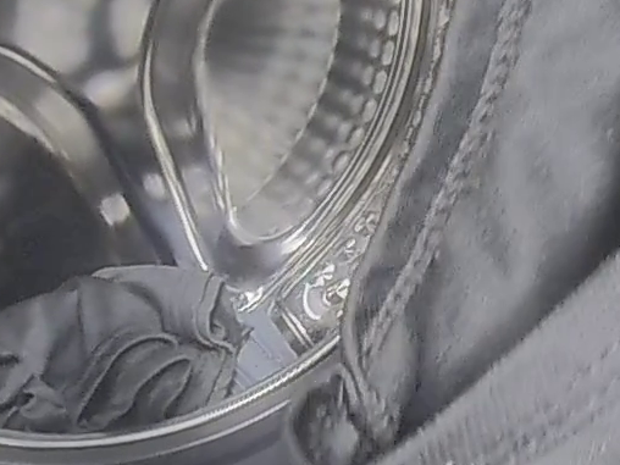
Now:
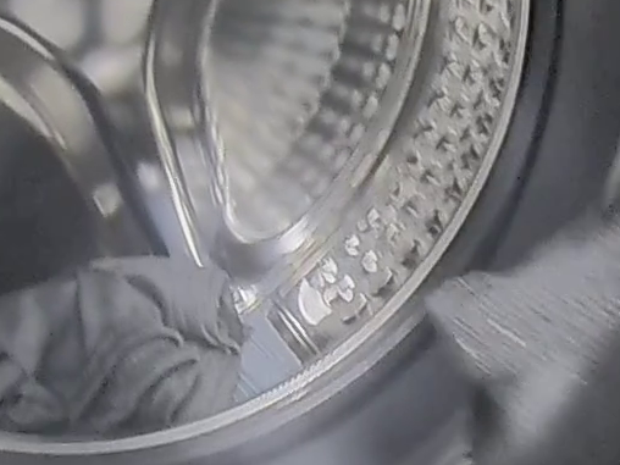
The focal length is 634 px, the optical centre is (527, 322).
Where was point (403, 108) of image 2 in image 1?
[398, 111]
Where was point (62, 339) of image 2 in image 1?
[66, 344]
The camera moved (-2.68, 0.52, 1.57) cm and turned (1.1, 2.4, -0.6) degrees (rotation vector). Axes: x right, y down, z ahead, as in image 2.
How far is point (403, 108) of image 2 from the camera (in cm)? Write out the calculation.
In image 1: (398, 111)
Lens distortion: too large to triangulate
Depth by eye ~ 49.1 cm
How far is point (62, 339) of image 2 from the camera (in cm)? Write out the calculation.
In image 1: (66, 344)
Lens distortion: too large to triangulate
Depth by eye ~ 25.4 cm
